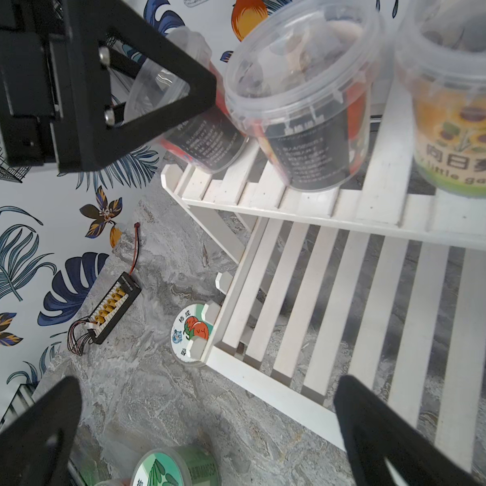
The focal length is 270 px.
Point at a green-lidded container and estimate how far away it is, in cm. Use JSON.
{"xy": [178, 466], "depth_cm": 31.7}
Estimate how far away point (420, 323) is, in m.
0.224
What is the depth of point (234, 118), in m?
0.133
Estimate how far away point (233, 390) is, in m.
0.406
